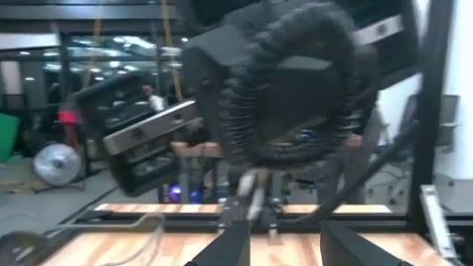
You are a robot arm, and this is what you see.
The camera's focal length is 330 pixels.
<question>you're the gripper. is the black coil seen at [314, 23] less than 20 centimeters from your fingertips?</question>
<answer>yep</answer>
